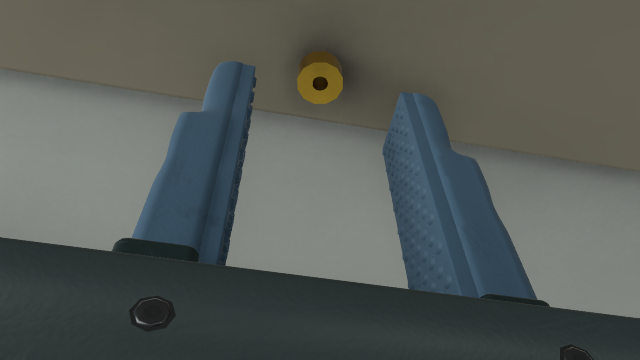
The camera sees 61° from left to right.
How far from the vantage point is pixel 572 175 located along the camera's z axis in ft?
0.686

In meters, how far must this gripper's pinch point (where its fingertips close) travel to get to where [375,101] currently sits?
0.034

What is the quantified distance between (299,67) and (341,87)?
0.014m

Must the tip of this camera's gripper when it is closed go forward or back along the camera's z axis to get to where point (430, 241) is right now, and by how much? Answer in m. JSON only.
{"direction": "back", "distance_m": 0.046}

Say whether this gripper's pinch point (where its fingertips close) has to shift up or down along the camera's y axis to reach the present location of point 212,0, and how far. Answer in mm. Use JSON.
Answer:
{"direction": "up", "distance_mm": 33}

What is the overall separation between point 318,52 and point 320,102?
0.049 feet

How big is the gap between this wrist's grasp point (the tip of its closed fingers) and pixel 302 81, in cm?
1.5

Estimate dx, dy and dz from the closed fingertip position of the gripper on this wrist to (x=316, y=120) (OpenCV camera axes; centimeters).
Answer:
(-0.2, -0.1, 4.1)

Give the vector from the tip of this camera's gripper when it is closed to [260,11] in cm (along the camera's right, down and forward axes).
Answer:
(-1.8, -3.0, 1.0)

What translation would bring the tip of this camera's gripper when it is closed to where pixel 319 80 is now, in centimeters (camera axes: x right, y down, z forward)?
(-0.1, -1.1, 1.8)

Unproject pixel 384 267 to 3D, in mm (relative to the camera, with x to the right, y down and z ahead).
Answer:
(28, 38, 237)

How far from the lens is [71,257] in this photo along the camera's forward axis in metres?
0.063

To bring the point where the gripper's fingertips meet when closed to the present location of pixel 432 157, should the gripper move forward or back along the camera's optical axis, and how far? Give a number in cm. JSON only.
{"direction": "back", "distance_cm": 2.9}

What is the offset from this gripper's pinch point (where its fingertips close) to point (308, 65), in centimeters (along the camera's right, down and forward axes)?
(-0.4, -1.4, 0.7)

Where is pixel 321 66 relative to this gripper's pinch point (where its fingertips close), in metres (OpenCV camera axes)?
(0.000, -0.014, 0.007)

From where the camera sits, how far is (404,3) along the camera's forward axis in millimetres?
160

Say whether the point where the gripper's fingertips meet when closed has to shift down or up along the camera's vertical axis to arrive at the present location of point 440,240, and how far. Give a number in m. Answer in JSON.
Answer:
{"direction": "down", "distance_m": 0.031}

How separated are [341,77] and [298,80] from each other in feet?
0.042

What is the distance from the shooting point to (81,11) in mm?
160

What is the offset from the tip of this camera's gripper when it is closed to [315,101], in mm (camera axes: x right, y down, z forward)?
(-2, -4, 14)
